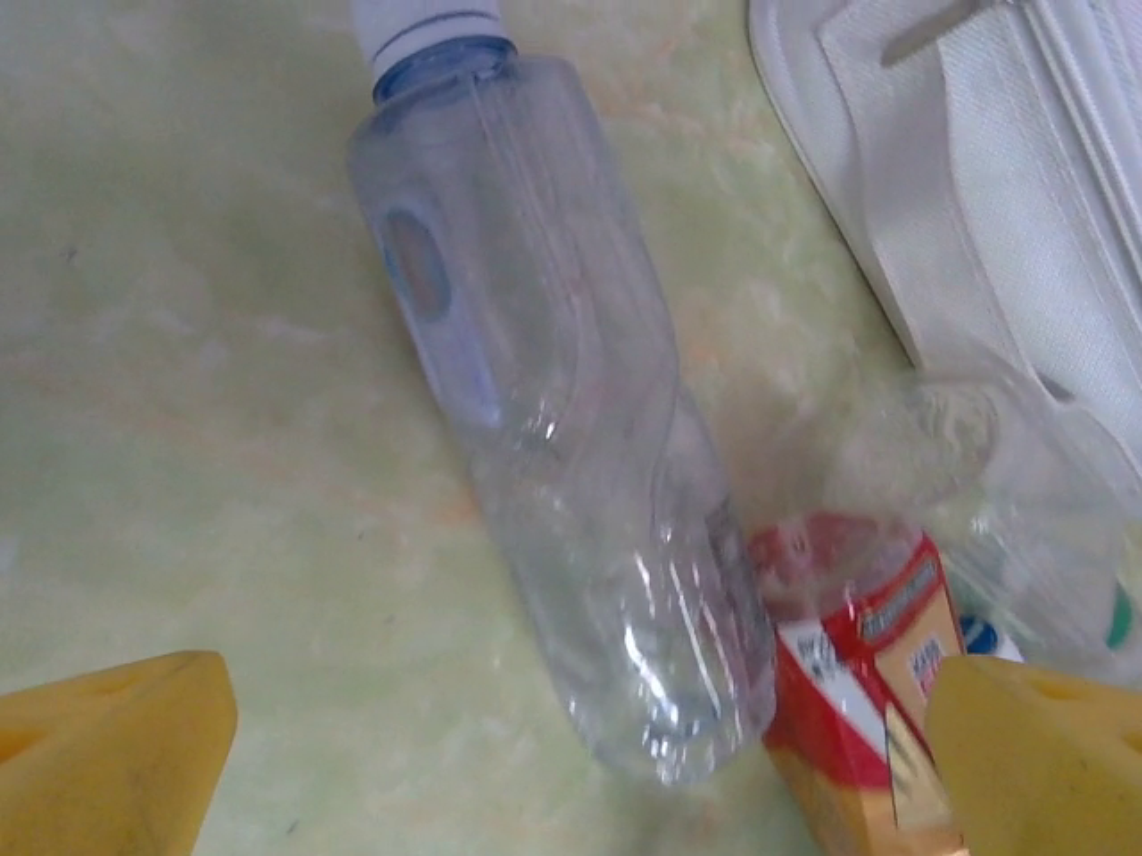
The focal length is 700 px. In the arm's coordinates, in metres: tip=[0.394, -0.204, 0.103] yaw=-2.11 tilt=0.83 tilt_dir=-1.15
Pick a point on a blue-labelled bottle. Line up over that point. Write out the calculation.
Blue-labelled bottle: pixel (502, 218)
Going straight down, the gripper lands at: (392, 593)
Gap right in the image ~ 0.003 m
Gap up in the image ~ 0.075 m
Image right, in the arm's axes = (cos(yaw), sin(yaw)) = (cos(-2.11), sin(-2.11)) = (-0.513, -0.858)
Image up, in the arm's axes = (-sin(yaw), cos(yaw)) = (0.858, -0.513)
Move = gap right * image right + gap up * image up = 0.003 * (-0.513, -0.858) + 0.075 * (0.858, -0.513) = (0.063, -0.041) m
Goal = tip + move = (0.394, -0.204) + (0.063, -0.041) = (0.457, -0.245) m
Length of the move = sqrt(0.063**2 + (-0.041)**2) = 0.075 m
Lined up to begin with (within 0.02 m)? 0.075 >= 0.02, so no
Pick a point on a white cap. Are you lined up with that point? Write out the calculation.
White cap: pixel (395, 27)
Going straight down, the gripper lands at: (392, 593)
Gap right in the image ~ -0.017 m
Gap up in the image ~ 0.116 m
Image right, in the arm's axes = (cos(yaw), sin(yaw)) = (cos(-2.11), sin(-2.11)) = (-0.513, -0.858)
Image up, in the arm's axes = (-sin(yaw), cos(yaw)) = (0.858, -0.513)
Move = gap right * image right + gap up * image up = -0.017 * (-0.513, -0.858) + 0.116 * (0.858, -0.513) = (0.108, -0.045) m
Goal = tip + move = (0.394, -0.204) + (0.108, -0.045) = (0.502, -0.249) m
Length of the move = sqrt(0.108**2 + (-0.045)**2) = 0.117 m
Lined up (within 0.02 m)? 0.117 >= 0.02, so no
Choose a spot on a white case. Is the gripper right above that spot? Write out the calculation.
White case: pixel (966, 132)
Going straight down, the gripper lands at: (392, 593)
Gap right in the image ~ 0.141 m
Gap up in the image ~ 0.129 m
Image right, in the arm's axes = (cos(yaw), sin(yaw)) = (cos(-2.11), sin(-2.11)) = (-0.513, -0.858)
Image up, in the arm's axes = (-sin(yaw), cos(yaw)) = (0.858, -0.513)
Move = gap right * image right + gap up * image up = 0.141 * (-0.513, -0.858) + 0.129 * (0.858, -0.513) = (0.038, -0.187) m
Goal = tip + move = (0.394, -0.204) + (0.038, -0.187) = (0.432, -0.391) m
Length of the move = sqrt(0.038**2 + (-0.187)**2) = 0.191 m
Lined up (within 0.02 m)? 0.191 >= 0.02, so no
